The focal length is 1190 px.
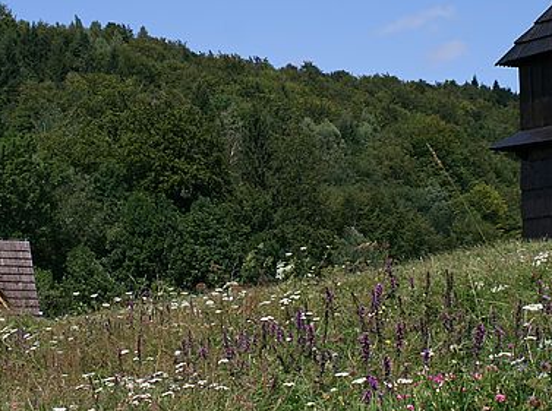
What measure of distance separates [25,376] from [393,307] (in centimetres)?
342

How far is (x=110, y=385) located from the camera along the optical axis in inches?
377

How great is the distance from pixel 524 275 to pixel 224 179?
59.9 meters

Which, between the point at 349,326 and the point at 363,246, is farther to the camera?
the point at 363,246

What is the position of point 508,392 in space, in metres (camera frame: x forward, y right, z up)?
(7.31, 1.40, -1.13)

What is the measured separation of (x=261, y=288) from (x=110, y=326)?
3.03 metres

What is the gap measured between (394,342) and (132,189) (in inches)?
2525

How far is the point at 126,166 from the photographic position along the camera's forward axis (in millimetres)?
72279

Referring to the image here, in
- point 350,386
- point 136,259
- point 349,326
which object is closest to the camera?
point 350,386

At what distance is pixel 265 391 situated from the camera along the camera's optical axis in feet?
28.8

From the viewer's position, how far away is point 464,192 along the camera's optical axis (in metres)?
77.8

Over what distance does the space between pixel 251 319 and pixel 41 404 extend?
3.05 metres

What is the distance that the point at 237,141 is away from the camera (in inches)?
3028

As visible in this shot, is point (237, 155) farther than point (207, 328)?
Yes

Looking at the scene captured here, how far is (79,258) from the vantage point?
61.6m

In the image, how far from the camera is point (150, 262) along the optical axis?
6309 cm

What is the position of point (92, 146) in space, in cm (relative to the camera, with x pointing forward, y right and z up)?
(7620, -1176, 376)

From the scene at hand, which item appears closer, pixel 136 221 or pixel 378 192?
pixel 136 221

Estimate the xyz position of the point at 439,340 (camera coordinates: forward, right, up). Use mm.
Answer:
(9527, 1293, -1061)

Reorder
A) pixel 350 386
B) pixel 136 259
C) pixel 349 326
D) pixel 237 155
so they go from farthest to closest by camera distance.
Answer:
pixel 237 155, pixel 136 259, pixel 349 326, pixel 350 386

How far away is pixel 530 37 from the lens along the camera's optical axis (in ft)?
84.1

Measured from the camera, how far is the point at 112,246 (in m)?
65.3

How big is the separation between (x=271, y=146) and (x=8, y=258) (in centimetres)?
3208
